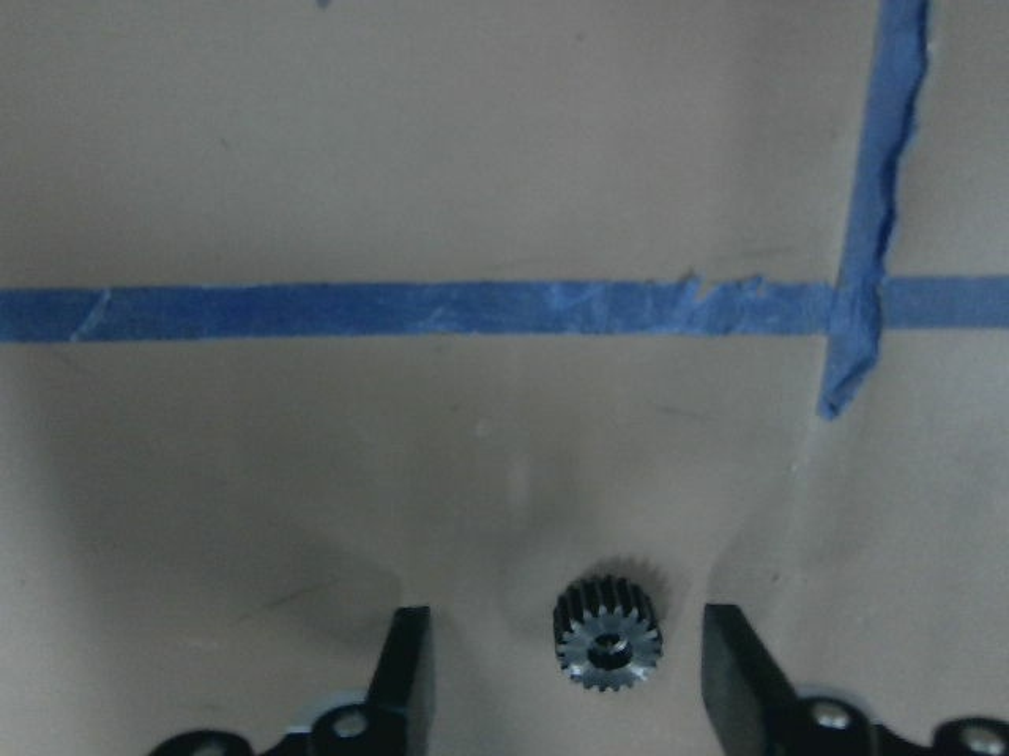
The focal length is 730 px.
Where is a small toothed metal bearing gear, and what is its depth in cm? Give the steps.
Pixel: (607, 637)
Endpoints: (592, 579), (620, 689)
Size in the image = √((620 - 592)² + (689 - 579)²) = 114 px
Actual size ≈ 2.3 cm
Depth = focal length × actual size / size in the image = 730 × 2.3 / 114 = 14.7 cm
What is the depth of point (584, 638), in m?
0.15
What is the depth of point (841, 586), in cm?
15.6
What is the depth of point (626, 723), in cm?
16.8
